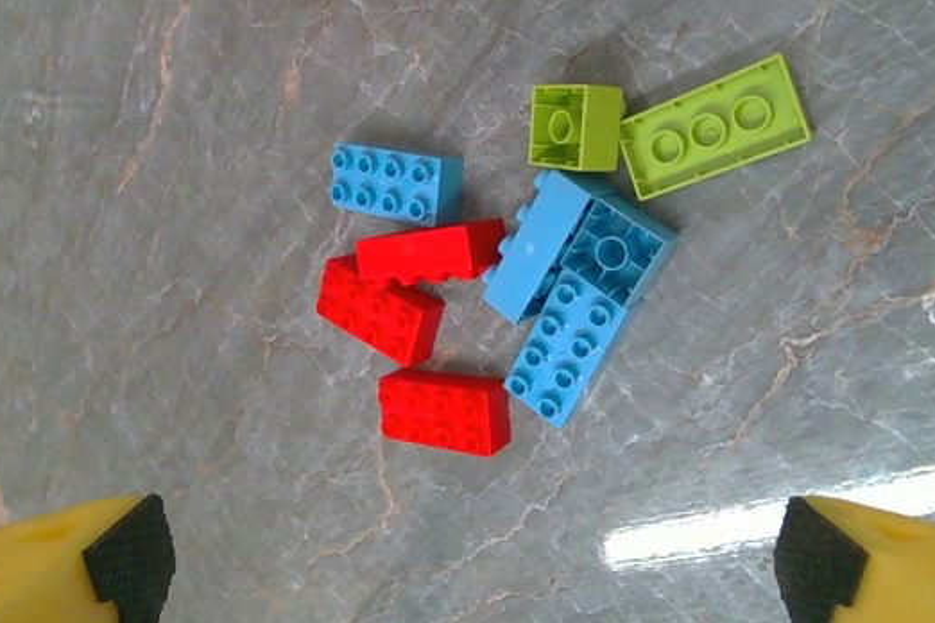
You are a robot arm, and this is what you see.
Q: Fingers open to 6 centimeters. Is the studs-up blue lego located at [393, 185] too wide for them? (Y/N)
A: N.
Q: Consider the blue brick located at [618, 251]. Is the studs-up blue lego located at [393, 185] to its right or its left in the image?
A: left
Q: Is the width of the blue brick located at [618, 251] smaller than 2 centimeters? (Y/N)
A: N.
